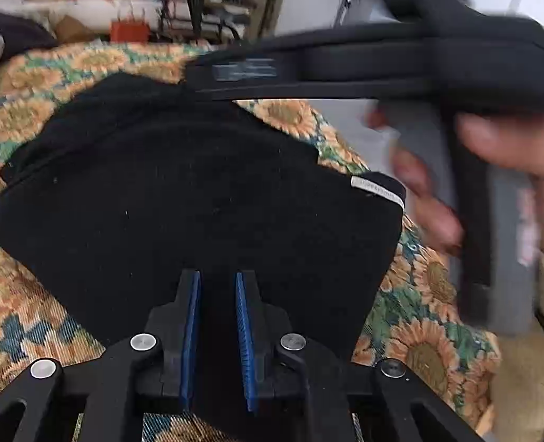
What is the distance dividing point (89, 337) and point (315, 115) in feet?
1.09

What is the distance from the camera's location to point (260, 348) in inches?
3.06

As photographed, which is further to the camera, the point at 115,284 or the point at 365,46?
the point at 115,284

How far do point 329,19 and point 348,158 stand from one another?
115.28 inches

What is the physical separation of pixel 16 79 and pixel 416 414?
0.41 m

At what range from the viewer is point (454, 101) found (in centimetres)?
7.4

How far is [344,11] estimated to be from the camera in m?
2.52

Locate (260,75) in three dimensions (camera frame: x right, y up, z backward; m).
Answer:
(-0.002, 0.046, -0.096)

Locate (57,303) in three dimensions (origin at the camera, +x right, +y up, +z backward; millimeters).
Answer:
(-110, -46, -140)

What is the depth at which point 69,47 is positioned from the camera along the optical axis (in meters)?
0.33

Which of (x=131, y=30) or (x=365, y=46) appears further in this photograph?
(x=131, y=30)

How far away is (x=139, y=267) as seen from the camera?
0.444ft

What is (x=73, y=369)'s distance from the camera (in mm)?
63

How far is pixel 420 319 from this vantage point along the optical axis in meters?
0.21

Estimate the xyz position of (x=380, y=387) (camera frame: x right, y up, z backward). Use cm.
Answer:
(2.6, -3.8, -6.6)

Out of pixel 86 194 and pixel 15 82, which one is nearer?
pixel 86 194

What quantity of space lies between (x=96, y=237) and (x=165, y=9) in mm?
1987

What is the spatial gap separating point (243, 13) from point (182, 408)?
224.9 centimetres

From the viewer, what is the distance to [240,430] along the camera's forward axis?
0.11 meters

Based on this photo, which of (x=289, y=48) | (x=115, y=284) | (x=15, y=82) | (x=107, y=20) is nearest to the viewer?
(x=289, y=48)

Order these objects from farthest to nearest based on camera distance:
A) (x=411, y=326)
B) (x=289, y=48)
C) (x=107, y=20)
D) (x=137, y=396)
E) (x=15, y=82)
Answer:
(x=107, y=20) > (x=15, y=82) > (x=411, y=326) > (x=289, y=48) > (x=137, y=396)

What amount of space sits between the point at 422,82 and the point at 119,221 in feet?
0.45

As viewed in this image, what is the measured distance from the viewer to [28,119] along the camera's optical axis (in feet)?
0.72
